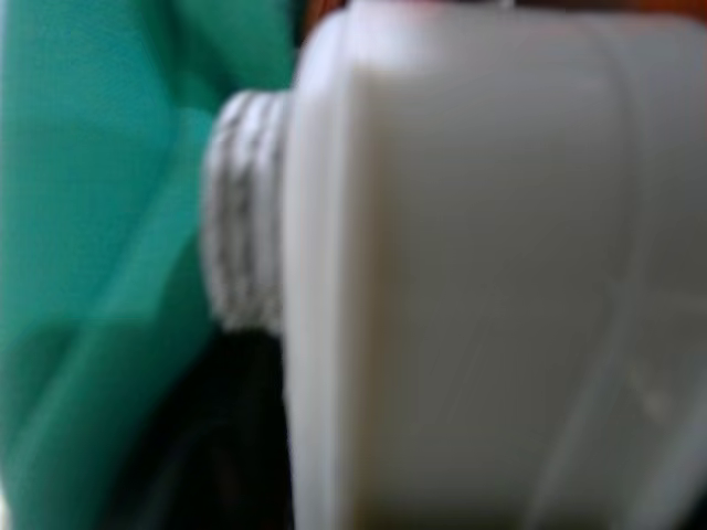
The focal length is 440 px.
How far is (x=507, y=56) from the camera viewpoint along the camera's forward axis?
0.052 meters

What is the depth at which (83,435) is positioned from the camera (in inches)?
2.41

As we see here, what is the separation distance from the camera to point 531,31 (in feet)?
0.169

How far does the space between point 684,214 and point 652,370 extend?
0.026 metres

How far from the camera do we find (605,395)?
5.8 centimetres

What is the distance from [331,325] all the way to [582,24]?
0.152 ft

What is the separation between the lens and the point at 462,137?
5.2 centimetres

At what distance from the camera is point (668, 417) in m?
0.065

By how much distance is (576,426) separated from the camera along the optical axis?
2.17 inches

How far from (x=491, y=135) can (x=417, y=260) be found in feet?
0.059

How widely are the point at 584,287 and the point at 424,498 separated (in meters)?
0.033

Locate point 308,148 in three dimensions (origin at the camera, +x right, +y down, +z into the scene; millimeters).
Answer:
(-6, -16, 60)

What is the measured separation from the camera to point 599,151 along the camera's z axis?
0.053 metres

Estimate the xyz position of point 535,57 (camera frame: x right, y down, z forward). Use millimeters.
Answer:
(22, -25, 51)

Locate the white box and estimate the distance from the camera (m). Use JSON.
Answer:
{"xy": [474, 277], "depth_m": 0.051}
